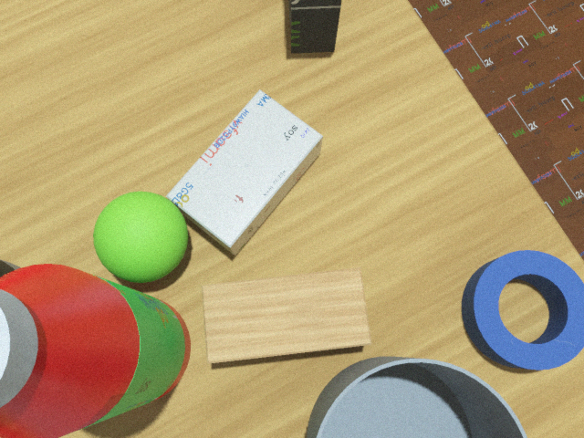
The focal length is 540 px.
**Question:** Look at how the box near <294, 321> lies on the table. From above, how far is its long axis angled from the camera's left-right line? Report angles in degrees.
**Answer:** Approx. 6 deg

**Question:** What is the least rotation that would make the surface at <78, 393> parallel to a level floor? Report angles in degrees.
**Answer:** Approx. 67 deg

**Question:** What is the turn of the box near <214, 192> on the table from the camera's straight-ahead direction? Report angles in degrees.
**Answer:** Approx. 38 deg

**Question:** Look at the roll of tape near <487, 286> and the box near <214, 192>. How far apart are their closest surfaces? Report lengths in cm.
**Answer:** Approx. 9.9 cm

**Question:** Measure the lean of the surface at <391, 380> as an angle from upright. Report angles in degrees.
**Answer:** Approx. 90 deg

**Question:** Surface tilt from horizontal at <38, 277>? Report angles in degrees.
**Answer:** Approx. 67 deg

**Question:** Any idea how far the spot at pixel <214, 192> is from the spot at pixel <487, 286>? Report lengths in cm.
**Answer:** Approx. 13.5 cm

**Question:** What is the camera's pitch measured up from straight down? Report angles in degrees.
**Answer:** Approx. 13 deg

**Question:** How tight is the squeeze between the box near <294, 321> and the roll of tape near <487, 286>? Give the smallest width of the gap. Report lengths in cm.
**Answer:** Approx. 5.0 cm

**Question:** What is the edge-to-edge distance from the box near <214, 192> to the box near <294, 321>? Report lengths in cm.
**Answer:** Approx. 1.6 cm

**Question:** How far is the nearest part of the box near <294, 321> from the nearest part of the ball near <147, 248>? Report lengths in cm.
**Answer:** Approx. 1.6 cm

